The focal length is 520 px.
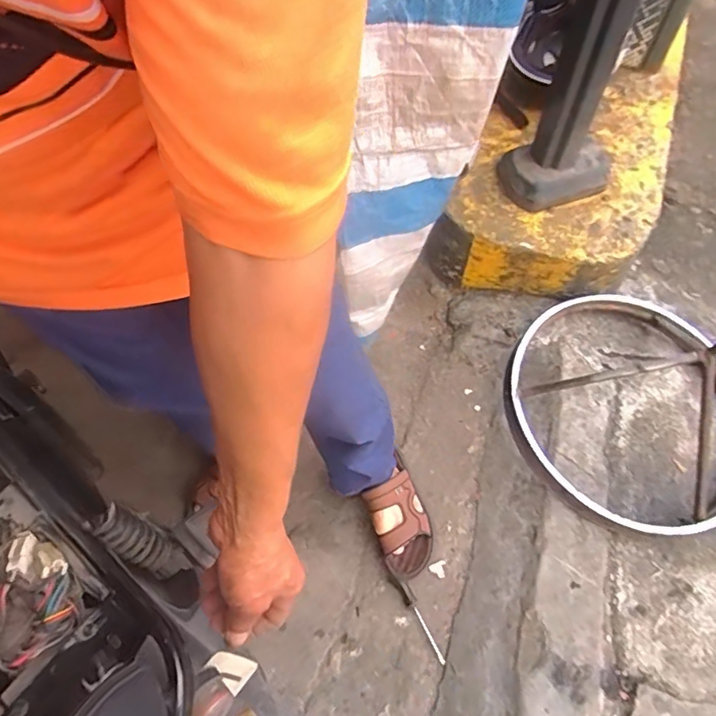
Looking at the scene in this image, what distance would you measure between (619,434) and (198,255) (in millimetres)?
952

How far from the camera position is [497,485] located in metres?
0.990

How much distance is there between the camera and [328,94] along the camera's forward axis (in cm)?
20.5

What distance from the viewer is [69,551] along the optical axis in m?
0.469

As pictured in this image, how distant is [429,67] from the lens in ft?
1.833

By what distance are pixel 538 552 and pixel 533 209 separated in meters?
0.656

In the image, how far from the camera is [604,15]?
0.780m

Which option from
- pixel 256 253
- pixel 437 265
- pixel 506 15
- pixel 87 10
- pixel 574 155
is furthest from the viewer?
pixel 437 265

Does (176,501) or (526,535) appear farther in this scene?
(176,501)

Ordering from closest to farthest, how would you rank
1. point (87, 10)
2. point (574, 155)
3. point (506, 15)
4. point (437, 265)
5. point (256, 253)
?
point (87, 10) < point (256, 253) < point (506, 15) < point (574, 155) < point (437, 265)

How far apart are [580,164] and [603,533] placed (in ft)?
2.298

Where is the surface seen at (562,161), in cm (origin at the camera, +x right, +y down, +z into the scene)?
(40.4, -38.8, 102.5)

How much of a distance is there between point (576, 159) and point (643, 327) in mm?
385

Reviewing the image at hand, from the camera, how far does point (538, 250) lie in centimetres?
102.2

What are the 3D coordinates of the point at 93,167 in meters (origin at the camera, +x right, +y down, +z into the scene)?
(-0.171, -0.124, 0.336)

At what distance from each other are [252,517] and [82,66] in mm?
281

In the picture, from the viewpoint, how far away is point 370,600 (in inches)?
36.32

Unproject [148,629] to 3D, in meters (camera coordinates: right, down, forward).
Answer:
(-0.173, 0.225, 0.430)

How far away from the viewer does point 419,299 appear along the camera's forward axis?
48.31 inches

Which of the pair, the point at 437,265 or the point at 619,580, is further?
the point at 437,265

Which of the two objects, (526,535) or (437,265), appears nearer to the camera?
(526,535)

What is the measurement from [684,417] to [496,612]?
1.778 ft

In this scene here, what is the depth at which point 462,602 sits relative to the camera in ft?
2.983
